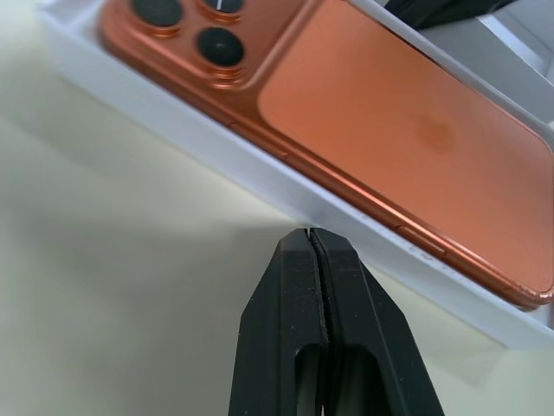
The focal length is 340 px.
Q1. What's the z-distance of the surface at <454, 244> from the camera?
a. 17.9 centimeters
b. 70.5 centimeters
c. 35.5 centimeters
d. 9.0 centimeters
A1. d

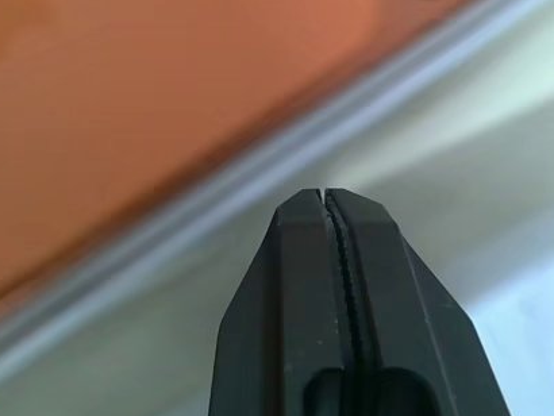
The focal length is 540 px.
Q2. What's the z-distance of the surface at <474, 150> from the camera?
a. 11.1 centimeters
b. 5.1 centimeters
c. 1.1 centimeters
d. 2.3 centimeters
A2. a

